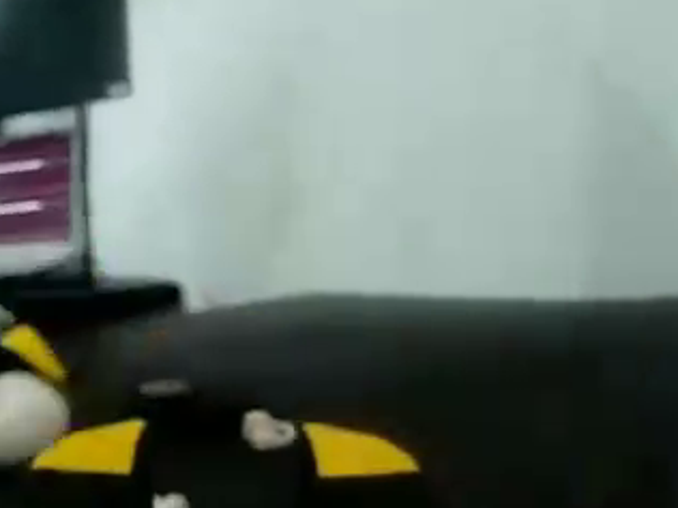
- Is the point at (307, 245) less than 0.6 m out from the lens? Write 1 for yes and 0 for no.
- 0
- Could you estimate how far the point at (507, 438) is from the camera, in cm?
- 22.0 cm
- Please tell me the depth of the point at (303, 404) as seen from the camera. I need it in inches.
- 12.0 in
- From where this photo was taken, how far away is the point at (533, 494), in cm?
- 16.2 cm
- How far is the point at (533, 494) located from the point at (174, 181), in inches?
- 55.4 in
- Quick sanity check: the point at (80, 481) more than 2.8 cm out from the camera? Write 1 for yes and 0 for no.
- 1
